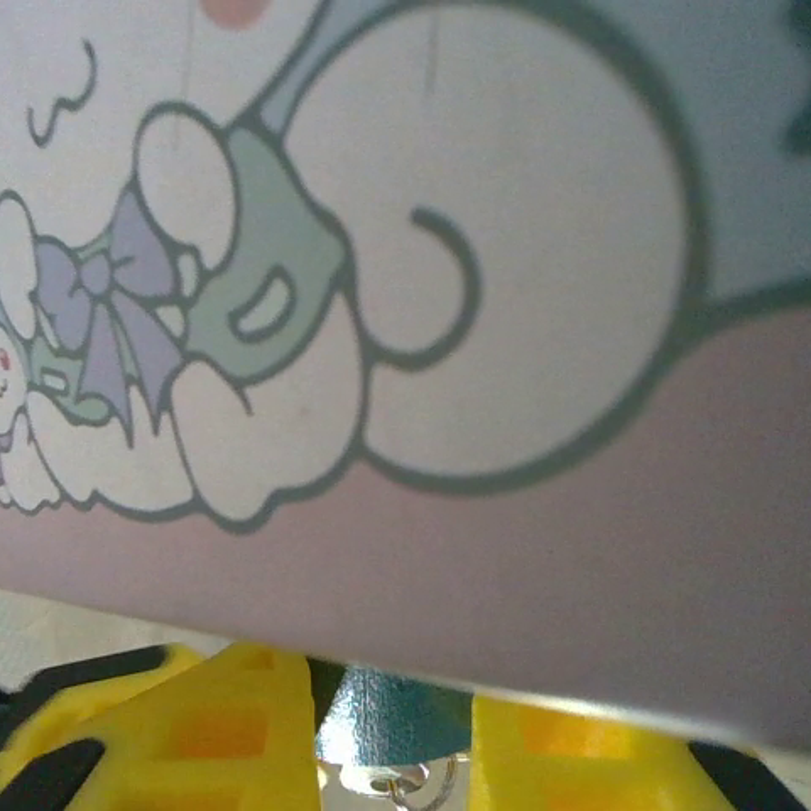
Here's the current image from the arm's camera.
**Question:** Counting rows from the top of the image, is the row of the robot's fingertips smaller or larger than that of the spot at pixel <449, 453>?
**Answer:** larger

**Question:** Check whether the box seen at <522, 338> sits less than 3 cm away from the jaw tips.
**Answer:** no

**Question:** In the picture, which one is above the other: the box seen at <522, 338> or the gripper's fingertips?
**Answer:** the box seen at <522, 338>

